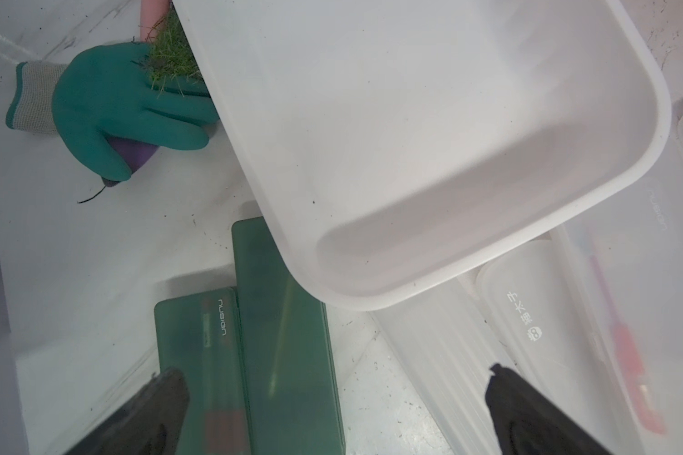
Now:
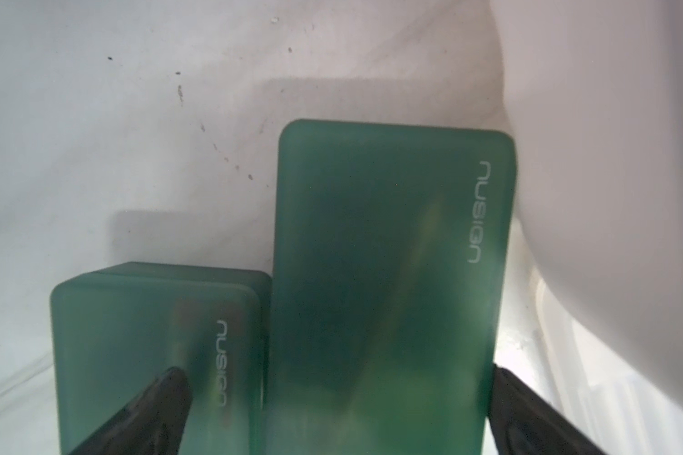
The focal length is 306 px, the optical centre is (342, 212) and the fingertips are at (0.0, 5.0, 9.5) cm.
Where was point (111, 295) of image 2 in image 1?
[178, 302]
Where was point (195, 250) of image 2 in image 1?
[206, 284]
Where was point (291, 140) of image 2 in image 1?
[234, 228]
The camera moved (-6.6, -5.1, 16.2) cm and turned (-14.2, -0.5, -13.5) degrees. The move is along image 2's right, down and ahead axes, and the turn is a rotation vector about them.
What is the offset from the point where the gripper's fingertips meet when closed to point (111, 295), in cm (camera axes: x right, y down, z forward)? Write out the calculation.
Same point in image 1: (178, 302)
Lens distortion: small
Without the rotation = (178, 302) rotated by (14.2, 0.5, 13.5) degrees = (178, 185)
Parallax in y = 185 - 295 = -110 px
Pixels from centre = 185 - 212 = -27 px
Depth = (focal length * move down - pixels from centre * move ahead) / parallax = (306 * (-5.1) - (-27) * 16.2) / (-110) = (-1560.6 - (-437.4)) / (-110) = -1123.2 / (-110) = 10.2 cm
Right of the camera: about -7.7 cm
Down from the camera: about 2.6 cm
Offset = (right, down, depth) - fingertips = (-7.7, 2.6, 10.2) - (0.0, 5.0, 9.5) = (-7.7, -2.4, 0.7) cm
If I closed now, would that point be between the fingertips? no
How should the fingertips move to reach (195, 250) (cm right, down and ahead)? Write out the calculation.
Same point in image 1: (206, 284)
Lens distortion: small
Without the rotation = (206, 284) rotated by (14.2, 0.5, 13.5) degrees = (207, 175)
Parallax in y = 175 - 250 = -75 px
Pixels from centre = 175 - 212 = -37 px
Depth = (focal length * move down - pixels from centre * move ahead) / parallax = (306 * (-5.1) - (-37) * 16.2) / (-75) = (-1560.6 - (-599.4)) / (-75) = -961.2 / (-75) = 12.8 cm
Right of the camera = (x - centre x) * depth / focal length = (195 - 342) * 12.8 / 306 = -6.1 cm
Down from the camera = (y - centre y) * depth / focal length = (250 - 212) * 12.8 / 306 = 1.6 cm
Offset = (right, down, depth) - fingertips = (-6.1, 1.6, 12.8) - (0.0, 5.0, 9.5) = (-6.1, -3.4, 3.3) cm
If I closed now, would that point be between the fingertips? no
